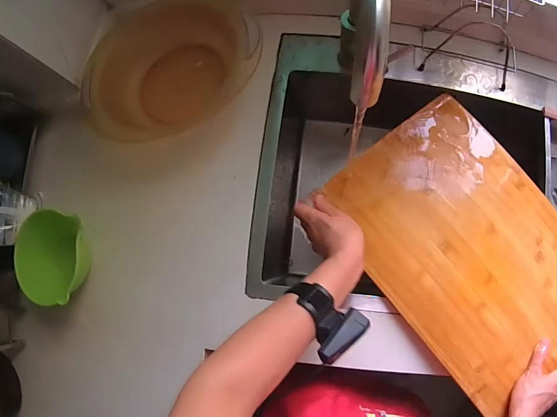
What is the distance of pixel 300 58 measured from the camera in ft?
2.00

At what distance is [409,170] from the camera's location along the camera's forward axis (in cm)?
56.1

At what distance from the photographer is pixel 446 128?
0.57 m

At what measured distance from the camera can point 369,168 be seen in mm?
579

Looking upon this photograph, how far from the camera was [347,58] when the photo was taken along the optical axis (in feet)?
1.85

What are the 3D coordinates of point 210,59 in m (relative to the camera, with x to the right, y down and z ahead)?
(-0.121, -0.260, 0.617)

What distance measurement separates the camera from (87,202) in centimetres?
62.1

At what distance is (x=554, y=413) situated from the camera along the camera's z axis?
96.8 cm

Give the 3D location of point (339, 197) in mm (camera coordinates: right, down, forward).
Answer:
(93, -18, 575)

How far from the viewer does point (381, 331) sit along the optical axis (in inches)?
20.34

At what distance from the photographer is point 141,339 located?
57.1cm

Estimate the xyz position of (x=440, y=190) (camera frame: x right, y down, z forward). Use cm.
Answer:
(24.3, -3.3, 54.3)
